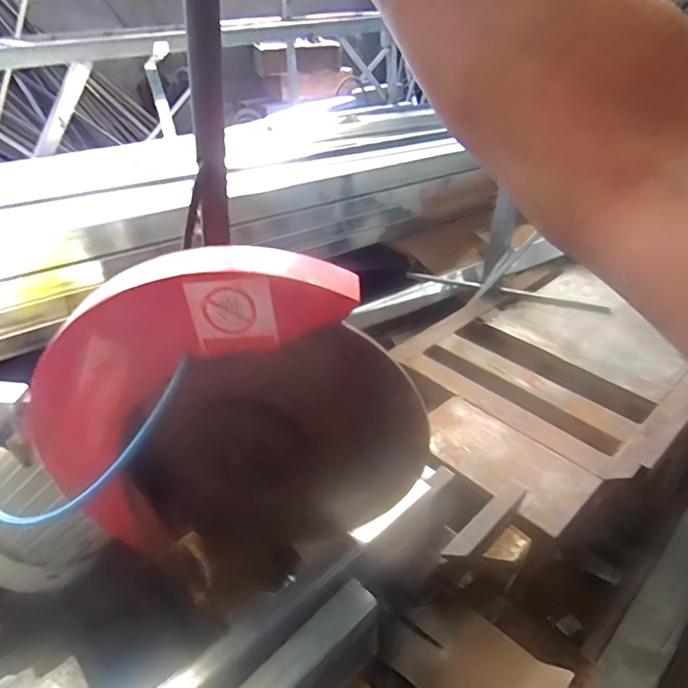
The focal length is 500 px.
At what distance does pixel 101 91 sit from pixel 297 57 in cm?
96.5

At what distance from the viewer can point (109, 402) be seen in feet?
1.112

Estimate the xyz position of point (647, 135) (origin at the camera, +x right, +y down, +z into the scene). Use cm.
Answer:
(11.7, -8.1, 20.0)

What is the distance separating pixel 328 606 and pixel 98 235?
665 mm

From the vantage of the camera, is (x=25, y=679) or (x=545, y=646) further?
(x=545, y=646)

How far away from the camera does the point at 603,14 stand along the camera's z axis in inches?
7.76

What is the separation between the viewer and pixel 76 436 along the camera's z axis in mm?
355

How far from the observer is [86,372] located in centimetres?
32.5

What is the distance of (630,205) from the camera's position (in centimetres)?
20.5

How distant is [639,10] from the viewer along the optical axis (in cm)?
19.8

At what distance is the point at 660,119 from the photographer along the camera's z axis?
0.198 meters

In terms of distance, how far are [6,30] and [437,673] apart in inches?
108.61

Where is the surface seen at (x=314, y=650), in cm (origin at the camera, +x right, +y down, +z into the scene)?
(-2.4, 24.5, 40.4)

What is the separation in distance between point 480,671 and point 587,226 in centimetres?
41.8

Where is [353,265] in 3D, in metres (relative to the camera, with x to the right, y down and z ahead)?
(0.020, -0.186, 1.181)

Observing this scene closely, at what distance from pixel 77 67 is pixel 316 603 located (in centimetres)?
151.7

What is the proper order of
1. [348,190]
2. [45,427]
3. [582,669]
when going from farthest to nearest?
[348,190] → [582,669] → [45,427]

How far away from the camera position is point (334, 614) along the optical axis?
43.1 cm

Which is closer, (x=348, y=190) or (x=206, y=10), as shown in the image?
(x=206, y=10)

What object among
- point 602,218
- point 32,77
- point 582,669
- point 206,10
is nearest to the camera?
point 602,218

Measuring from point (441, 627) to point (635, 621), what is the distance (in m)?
0.593

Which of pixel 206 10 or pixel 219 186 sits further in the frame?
pixel 219 186

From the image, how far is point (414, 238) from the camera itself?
43.02 inches
